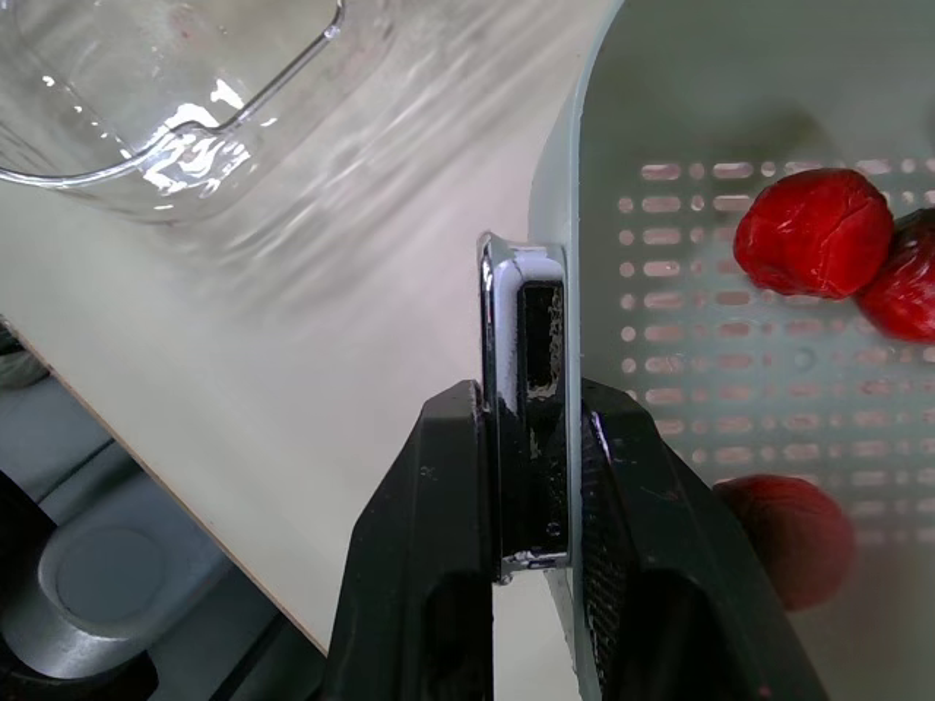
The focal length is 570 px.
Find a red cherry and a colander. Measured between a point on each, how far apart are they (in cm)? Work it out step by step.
Red cherry: at (815, 232), depth ≈ 12.9 cm
Colander: at (650, 230), depth ≈ 14.8 cm
Difference in the image plane ≈ 3.2 cm
Depth difference = 14.8 - 12.9 = 1.9 cm
Total distance = √(difference in the image plane² + depth difference²) = √(3.2² + 1.9²) = 3.7 cm
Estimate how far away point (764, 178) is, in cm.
14.8
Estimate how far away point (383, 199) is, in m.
0.224
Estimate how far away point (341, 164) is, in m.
0.223
